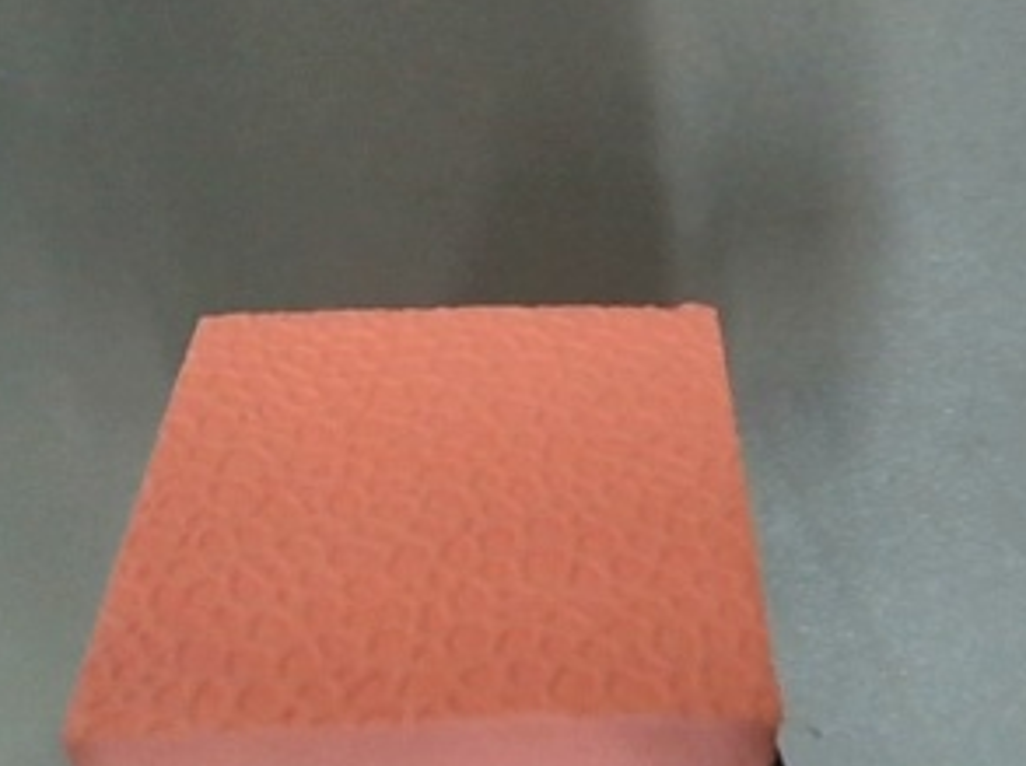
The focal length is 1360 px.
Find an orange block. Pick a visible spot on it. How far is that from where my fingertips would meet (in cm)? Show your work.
Where the fingertips would meet: pixel (462, 736), depth: about 16.4 cm
Orange block: pixel (421, 711), depth: about 11.3 cm
Forward = object depth - fingertip depth = 11.3 - 16.4 = -5.1 cm
Right of the fingertips: about 0.0 cm
Down from the fingertips: about -2.0 cm
Distance = sqrt(forward^2 + right^2 + down^2) = sqrt((-5.1)^2 + 0.0^2 + (-2.0)^2) = 5.5 cm
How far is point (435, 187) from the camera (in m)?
0.180
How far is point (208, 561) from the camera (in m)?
0.127
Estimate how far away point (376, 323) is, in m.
0.155
